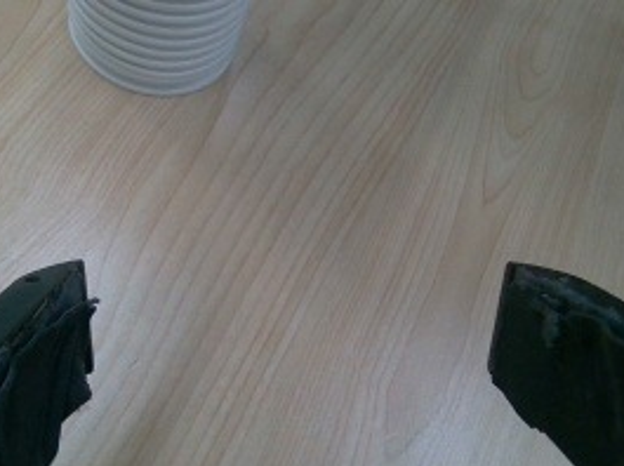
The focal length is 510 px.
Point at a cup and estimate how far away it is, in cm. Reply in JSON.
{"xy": [158, 43], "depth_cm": 18.9}
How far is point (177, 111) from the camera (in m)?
0.214
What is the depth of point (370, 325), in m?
0.198
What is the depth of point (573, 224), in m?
0.242
